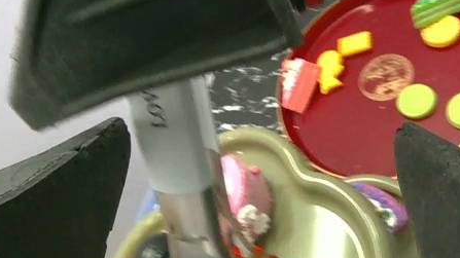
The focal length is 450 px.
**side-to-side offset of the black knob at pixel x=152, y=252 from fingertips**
0.055 m to the left

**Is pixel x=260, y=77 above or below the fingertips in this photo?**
above

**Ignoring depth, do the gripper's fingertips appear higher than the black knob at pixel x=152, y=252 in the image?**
yes

